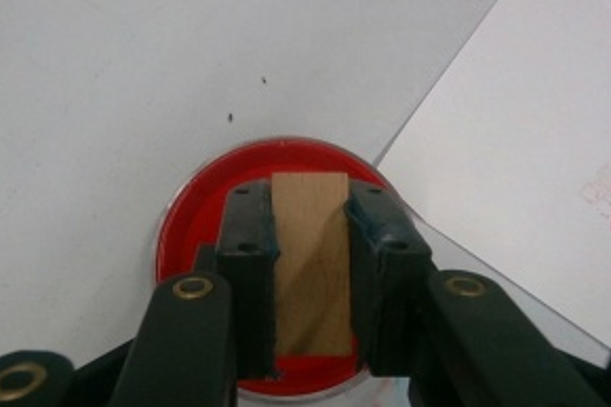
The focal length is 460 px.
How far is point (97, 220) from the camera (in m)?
0.153
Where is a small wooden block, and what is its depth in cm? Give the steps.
Location: (308, 195)
Edge pixels: (310, 173), (313, 354)
Span in pixels = √((313 − 310)² + (354 − 173)²) = 181 px
Real span ≈ 4.0 cm
Depth = focal length × real span ÷ span in pixels = 460 × 4.0 ÷ 181 = 10.2 cm
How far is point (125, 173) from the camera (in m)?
0.156
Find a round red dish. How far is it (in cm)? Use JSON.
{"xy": [312, 374], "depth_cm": 13.0}
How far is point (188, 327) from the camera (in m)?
0.068
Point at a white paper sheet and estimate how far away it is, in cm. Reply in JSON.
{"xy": [569, 117], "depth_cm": 15.5}
